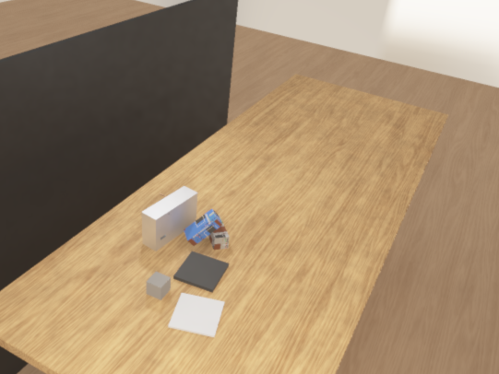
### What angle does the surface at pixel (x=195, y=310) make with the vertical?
90 degrees.

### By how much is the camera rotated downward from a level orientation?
33 degrees.

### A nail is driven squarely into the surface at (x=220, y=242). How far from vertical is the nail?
89 degrees.

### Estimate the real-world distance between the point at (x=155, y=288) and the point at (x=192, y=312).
9.8 cm.

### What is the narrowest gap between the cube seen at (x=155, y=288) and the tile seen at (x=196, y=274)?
3.4 cm.

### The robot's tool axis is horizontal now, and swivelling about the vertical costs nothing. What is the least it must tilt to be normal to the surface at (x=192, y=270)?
90 degrees.

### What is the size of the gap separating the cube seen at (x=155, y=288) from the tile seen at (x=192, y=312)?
2.9 cm.

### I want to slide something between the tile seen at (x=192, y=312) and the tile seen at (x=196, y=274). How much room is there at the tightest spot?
2.4 cm.

